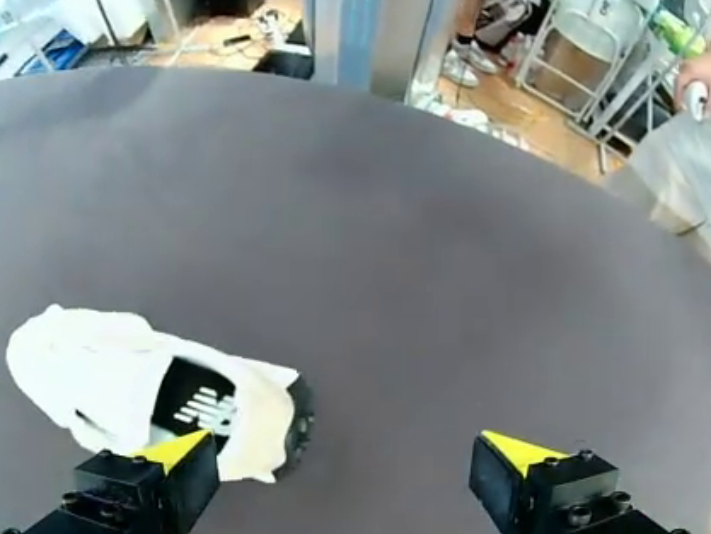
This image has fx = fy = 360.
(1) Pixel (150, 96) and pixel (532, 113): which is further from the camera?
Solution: That's pixel (532, 113).
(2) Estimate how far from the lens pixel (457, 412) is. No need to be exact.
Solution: About 11 inches from the camera.
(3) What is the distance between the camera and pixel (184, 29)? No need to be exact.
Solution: It's roughly 61 inches from the lens.
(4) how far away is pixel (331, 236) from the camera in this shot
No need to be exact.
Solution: 13 inches or so.
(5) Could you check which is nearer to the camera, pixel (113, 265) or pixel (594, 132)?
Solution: Pixel (113, 265), by the look of it.
